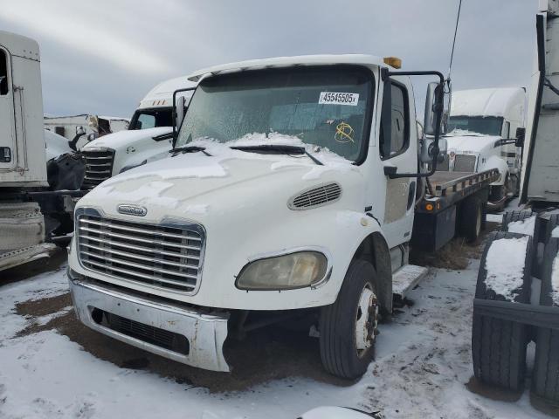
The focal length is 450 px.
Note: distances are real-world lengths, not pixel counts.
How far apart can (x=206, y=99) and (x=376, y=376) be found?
108 inches

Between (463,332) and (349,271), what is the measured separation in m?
1.67

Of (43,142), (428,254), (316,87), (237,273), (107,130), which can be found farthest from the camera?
(107,130)

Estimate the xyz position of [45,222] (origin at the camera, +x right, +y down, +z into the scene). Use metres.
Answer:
(-2.96, 0.16, 5.70)

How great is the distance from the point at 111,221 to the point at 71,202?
371 centimetres

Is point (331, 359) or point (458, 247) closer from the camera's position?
point (331, 359)

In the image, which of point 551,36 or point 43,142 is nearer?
point 551,36

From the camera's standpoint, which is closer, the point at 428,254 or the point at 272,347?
the point at 272,347

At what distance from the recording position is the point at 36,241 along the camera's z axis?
17.2 feet

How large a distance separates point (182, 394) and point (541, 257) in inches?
107

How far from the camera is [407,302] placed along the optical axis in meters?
4.76

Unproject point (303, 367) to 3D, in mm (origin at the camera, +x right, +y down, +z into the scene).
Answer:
(175, 1156, 3279)

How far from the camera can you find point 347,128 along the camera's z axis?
353cm

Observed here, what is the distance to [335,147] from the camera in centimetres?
351

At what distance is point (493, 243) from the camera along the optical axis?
3.20m

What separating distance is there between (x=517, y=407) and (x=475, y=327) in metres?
0.55

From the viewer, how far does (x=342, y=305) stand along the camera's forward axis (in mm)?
2877

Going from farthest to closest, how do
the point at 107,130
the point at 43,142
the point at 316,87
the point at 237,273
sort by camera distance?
the point at 107,130 → the point at 43,142 → the point at 316,87 → the point at 237,273

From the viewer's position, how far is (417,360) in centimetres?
342

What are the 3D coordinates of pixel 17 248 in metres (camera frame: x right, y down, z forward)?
(-2.96, 0.44, 5.08)

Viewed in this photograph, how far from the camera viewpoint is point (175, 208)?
2.60m

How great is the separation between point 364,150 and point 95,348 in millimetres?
2596

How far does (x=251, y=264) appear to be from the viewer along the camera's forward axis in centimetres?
258
